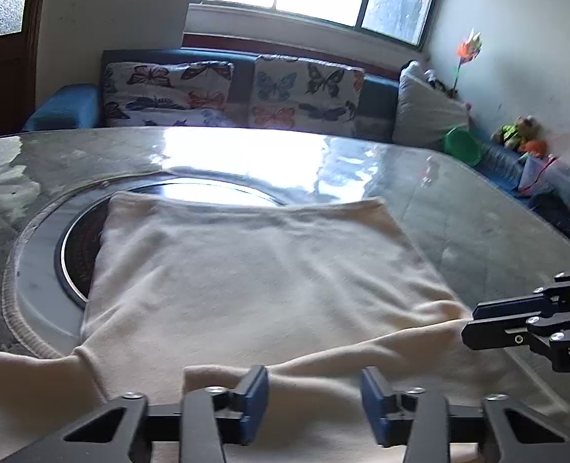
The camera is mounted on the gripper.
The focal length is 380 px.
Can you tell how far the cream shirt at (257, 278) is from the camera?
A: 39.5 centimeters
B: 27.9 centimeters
B: 27.9 centimeters
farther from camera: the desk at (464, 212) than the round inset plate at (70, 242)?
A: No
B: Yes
B: Yes
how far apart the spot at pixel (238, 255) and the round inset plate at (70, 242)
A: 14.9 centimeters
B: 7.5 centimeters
A: 14.9 centimeters
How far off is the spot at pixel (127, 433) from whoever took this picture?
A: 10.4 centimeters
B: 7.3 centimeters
B: 7.3 centimeters
